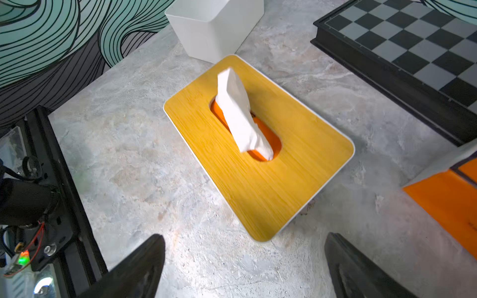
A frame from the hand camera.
fingers to the tissue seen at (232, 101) how far
Roughly is fine. Reply in plain English.
It's 9 cm.
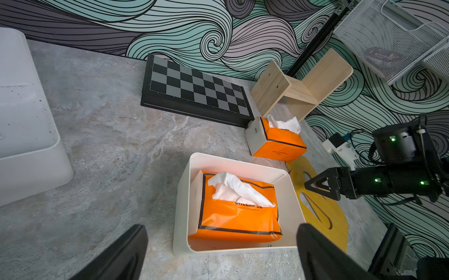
fingers to the shallow white bin seen at (35, 163) how far
Roughly is fine. Reply in plain English.
It's 22 cm.
